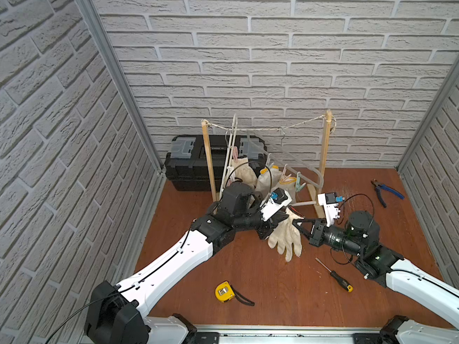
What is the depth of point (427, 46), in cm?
84.5
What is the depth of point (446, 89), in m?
0.93
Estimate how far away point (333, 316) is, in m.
0.81
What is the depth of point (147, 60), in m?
0.89
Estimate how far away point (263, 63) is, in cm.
89.2
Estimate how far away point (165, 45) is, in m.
0.85
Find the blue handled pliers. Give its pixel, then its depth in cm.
(379, 187), 114.7 cm
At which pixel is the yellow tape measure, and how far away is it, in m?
(224, 291), 0.832 m
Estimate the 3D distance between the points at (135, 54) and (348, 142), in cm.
90.5
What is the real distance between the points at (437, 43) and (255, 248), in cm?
93.9
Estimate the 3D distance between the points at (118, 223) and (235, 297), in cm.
51.8
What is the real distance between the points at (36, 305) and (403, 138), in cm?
138.4
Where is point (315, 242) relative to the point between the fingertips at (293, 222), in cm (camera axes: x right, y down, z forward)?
4.9, 4.3, -8.3
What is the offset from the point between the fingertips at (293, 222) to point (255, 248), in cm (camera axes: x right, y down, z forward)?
-12.2, 12.5, 22.3
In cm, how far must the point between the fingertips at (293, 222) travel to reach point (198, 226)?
29.2
